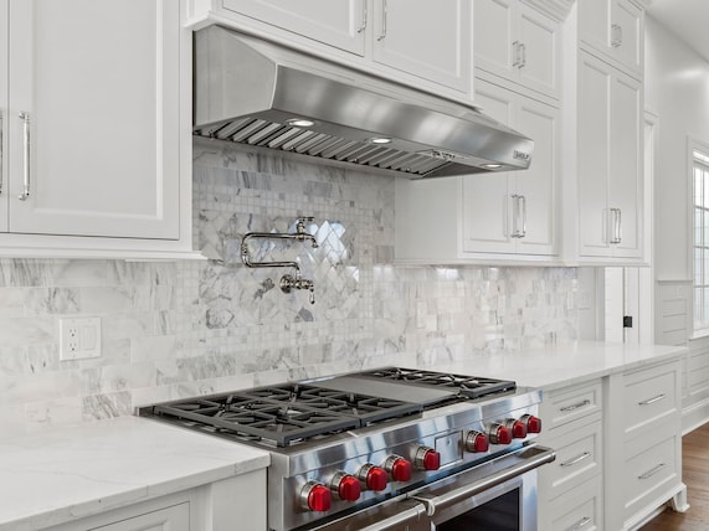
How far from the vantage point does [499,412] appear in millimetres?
2202

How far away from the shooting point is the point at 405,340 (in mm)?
2909

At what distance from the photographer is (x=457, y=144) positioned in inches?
87.4

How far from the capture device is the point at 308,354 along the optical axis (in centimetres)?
249

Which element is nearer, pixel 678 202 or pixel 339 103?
pixel 339 103

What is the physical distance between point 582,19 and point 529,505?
89.5 inches

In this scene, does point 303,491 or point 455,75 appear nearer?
point 303,491

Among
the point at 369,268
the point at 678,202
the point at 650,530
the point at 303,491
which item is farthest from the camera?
the point at 678,202

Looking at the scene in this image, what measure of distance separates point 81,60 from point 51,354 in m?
0.76

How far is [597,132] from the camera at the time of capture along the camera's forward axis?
11.2ft

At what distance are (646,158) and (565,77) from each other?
6.61 feet

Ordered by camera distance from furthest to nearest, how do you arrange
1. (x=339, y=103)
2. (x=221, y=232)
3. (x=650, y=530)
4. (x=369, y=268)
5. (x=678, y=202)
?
(x=678, y=202), (x=650, y=530), (x=369, y=268), (x=221, y=232), (x=339, y=103)

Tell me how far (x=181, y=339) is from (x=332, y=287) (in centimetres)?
66

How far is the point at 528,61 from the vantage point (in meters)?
3.04

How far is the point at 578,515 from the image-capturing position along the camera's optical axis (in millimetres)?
2801

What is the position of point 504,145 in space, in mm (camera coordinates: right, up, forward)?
(525, 418, 2416)

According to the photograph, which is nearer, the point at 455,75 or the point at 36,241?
the point at 36,241

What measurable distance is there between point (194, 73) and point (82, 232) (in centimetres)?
54

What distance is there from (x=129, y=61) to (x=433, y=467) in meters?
1.27

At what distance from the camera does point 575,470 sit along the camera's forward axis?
278 cm

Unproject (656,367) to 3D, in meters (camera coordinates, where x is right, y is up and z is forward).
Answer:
(1.47, -0.50, 3.36)

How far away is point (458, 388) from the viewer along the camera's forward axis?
2.31 m

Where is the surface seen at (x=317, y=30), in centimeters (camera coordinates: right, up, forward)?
(-11, 67, 197)
